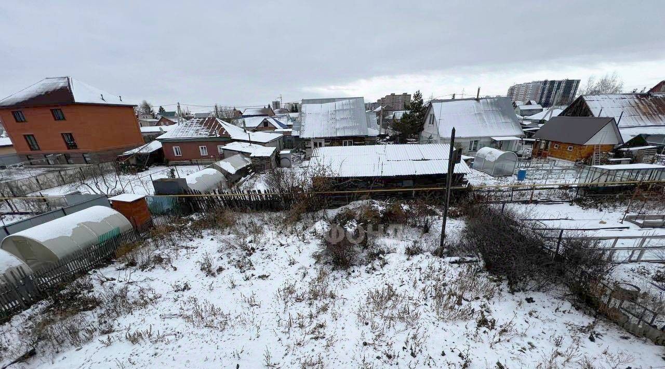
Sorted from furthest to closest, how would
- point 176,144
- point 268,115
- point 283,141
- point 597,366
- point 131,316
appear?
point 268,115
point 283,141
point 176,144
point 131,316
point 597,366

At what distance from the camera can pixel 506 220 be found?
7.43m

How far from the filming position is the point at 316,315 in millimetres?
5242

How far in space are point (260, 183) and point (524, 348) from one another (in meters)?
14.7

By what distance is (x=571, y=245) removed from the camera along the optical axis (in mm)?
6004

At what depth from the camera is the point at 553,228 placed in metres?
6.38

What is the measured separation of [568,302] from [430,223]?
422cm

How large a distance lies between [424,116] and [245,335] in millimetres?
28983

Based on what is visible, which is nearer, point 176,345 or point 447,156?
point 176,345

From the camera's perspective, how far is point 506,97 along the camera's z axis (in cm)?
2473

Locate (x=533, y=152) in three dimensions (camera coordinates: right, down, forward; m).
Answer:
(20.70, -3.29, 23.77)

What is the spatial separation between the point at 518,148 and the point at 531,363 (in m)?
25.2

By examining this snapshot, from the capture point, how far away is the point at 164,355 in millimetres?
4391

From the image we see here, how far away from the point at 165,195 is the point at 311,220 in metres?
7.22

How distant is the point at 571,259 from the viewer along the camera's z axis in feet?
19.1

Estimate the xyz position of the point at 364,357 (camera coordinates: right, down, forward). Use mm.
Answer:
(597, 3238, 4309)

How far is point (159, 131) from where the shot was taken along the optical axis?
1496 inches

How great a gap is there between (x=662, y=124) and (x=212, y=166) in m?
41.8

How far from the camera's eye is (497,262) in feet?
20.3

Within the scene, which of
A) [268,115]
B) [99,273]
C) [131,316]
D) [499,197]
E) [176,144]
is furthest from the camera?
[268,115]

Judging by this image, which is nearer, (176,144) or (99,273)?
(99,273)

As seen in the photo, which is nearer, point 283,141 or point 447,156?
point 447,156

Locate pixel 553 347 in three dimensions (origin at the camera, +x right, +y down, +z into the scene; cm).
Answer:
(430, 318, 449)
